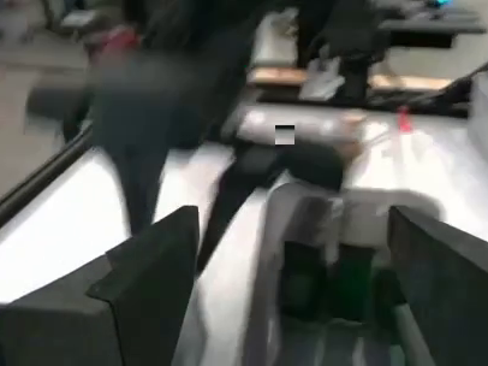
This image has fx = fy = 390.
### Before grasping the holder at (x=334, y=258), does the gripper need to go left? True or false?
false

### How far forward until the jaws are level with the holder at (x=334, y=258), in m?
approx. 0.135m

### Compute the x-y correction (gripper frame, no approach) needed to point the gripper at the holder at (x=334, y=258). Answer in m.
0.042m to the right and 0.107m down

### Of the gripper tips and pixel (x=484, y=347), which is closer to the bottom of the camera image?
pixel (x=484, y=347)

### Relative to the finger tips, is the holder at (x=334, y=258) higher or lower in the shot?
lower

